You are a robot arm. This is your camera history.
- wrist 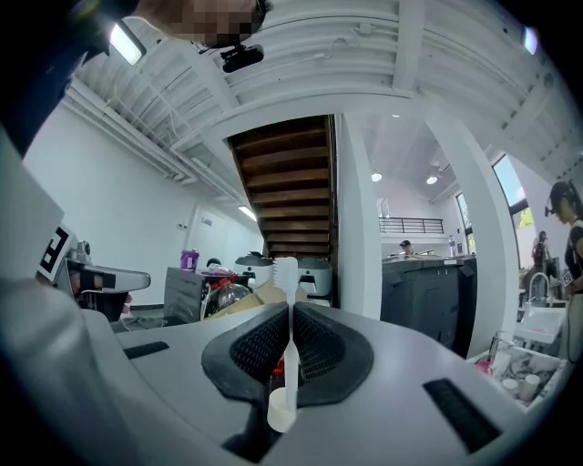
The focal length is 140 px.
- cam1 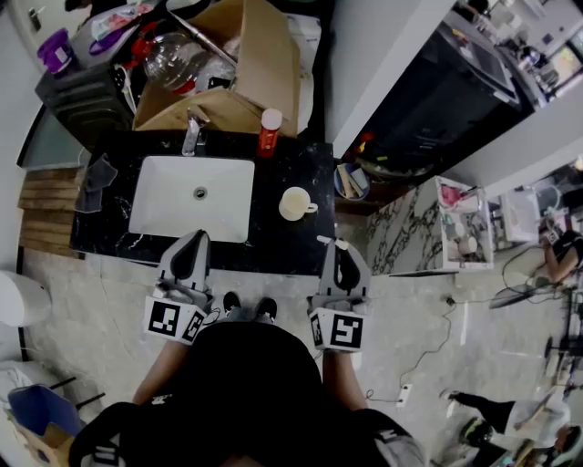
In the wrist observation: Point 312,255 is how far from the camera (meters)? 2.59
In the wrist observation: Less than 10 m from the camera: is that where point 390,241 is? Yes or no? yes
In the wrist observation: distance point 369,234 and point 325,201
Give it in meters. 1.33
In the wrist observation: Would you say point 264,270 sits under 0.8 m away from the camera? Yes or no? no
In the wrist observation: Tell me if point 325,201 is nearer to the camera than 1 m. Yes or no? no
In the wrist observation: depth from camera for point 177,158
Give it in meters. 1.52
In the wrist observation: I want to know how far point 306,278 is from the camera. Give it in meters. 1.45
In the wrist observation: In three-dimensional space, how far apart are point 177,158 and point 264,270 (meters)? 2.06
